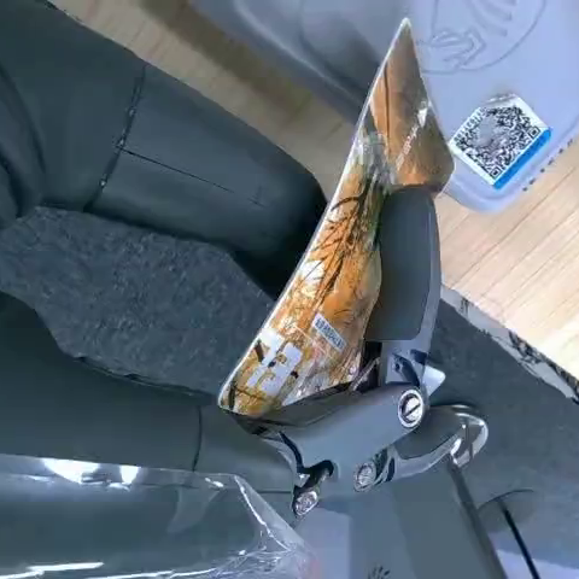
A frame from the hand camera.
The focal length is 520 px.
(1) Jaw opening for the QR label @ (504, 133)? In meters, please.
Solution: 0.022 meters
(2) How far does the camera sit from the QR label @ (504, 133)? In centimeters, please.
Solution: 14.5 centimeters
